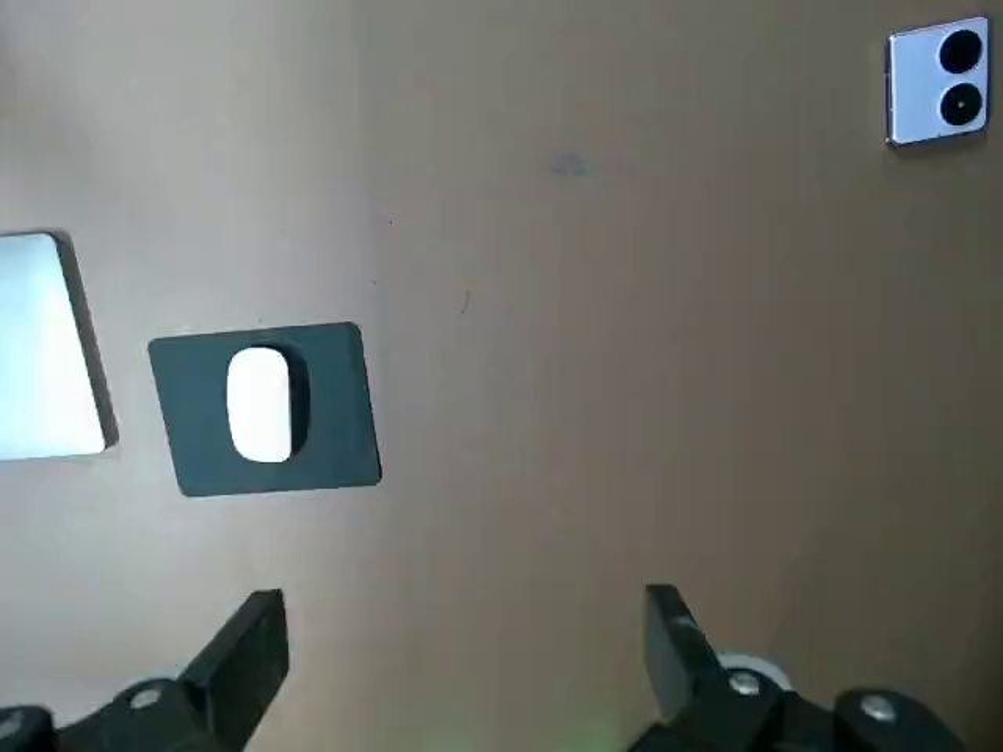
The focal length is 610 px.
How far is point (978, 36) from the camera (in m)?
0.48
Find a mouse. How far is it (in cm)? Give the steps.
Pixel: (259, 395)
Opposite edges: (256, 346), (261, 461)
Size in the image = sqrt((261 - 256)^2 + (461 - 346)^2) = 115 px
Actual size: about 11.0 cm
Distance = focal length * actual size / size in the image = 610 * 11.0 / 115 = 58.3 cm
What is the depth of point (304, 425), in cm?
58.9
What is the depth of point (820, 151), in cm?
51.6
